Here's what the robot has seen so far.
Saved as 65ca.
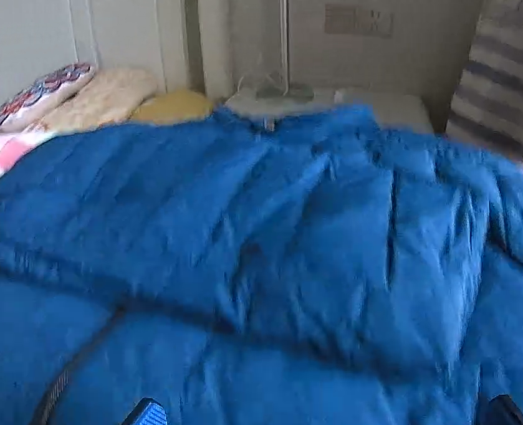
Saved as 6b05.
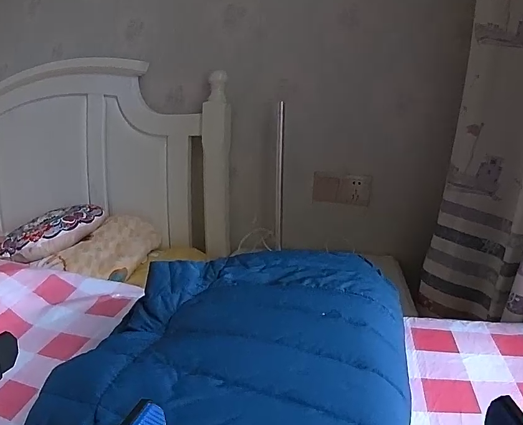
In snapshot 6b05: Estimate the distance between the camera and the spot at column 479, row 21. The photo places the spot at column 479, row 21 at a depth of 77.7cm.
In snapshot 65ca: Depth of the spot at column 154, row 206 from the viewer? The camera is separated from the spot at column 154, row 206 by 24.5cm.
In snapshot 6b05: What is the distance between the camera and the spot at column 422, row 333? The z-distance from the camera to the spot at column 422, row 333 is 44.0cm.
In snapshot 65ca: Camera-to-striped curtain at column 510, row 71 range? The scene depth at the striped curtain at column 510, row 71 is 60.6cm.
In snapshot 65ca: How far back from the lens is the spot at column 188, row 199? The estimated depth of the spot at column 188, row 199 from the camera is 24.1cm.
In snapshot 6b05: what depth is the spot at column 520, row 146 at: The camera's distance to the spot at column 520, row 146 comes out to 69.4cm.
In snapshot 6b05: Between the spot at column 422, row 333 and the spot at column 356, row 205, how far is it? The 3D distance between the spot at column 356, row 205 and the spot at column 422, row 333 comes to 75.1cm.
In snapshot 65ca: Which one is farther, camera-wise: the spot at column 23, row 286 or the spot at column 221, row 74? Of the spot at column 23, row 286 and the spot at column 221, row 74, the more distant from the viewpoint is the spot at column 221, row 74.
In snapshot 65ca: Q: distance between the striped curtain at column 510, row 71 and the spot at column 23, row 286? From the striped curtain at column 510, row 71 to the spot at column 23, row 286 it is 81.9cm.
